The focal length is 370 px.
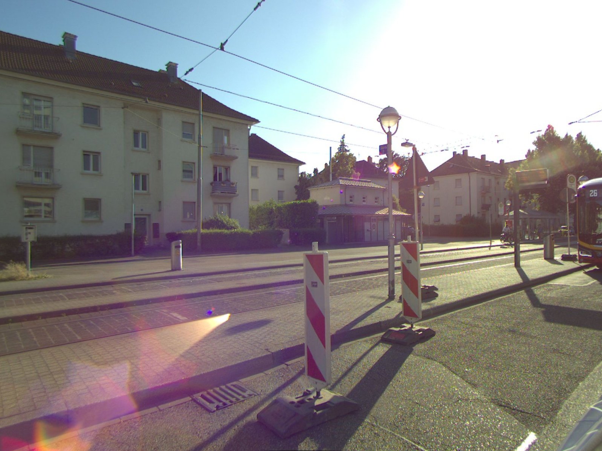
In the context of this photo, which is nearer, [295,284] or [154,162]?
[295,284]

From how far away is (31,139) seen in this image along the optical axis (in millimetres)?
21614

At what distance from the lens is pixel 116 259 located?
1919cm

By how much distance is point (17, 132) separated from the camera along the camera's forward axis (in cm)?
2115

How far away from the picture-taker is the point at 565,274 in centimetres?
1143

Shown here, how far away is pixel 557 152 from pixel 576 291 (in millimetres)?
49692

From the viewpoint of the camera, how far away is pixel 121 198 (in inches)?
975

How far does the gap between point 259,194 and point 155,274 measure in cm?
3694

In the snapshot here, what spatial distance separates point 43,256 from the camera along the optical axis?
18710 millimetres

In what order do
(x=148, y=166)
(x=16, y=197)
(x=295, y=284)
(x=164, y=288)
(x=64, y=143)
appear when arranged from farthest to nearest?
(x=148, y=166) > (x=64, y=143) > (x=16, y=197) > (x=295, y=284) > (x=164, y=288)

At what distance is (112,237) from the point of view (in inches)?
811

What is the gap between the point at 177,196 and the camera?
2725cm

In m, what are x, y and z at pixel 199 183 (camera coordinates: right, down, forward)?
(-6.45, -2.57, 23.67)

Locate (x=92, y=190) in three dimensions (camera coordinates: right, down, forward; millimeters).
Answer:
(-13190, -2131, 23660)

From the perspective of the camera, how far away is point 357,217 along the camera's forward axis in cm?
3413

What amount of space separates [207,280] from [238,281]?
182 centimetres

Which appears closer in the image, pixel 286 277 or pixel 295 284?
pixel 295 284

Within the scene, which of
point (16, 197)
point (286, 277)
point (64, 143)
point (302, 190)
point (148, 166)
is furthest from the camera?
point (302, 190)

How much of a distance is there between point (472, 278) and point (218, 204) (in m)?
23.0

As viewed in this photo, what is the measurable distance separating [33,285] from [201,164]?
19.4 m

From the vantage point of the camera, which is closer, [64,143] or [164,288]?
[164,288]

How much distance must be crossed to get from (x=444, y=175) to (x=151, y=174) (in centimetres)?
5197

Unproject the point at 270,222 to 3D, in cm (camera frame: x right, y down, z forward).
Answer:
(-283, -29, 3459)
